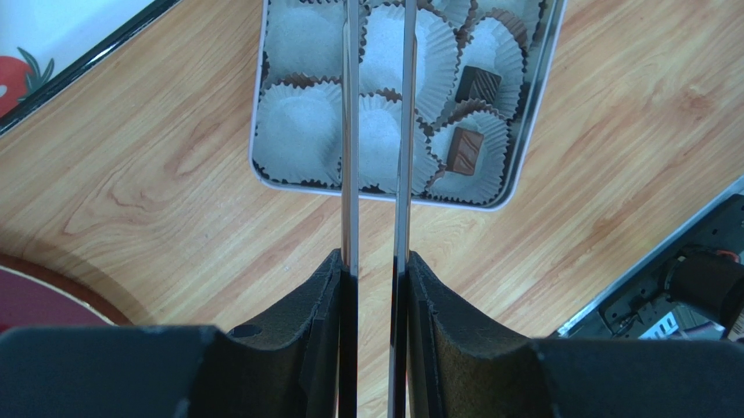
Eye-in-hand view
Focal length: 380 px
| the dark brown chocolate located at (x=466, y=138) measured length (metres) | 0.033 |
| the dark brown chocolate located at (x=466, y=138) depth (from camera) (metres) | 0.283 |
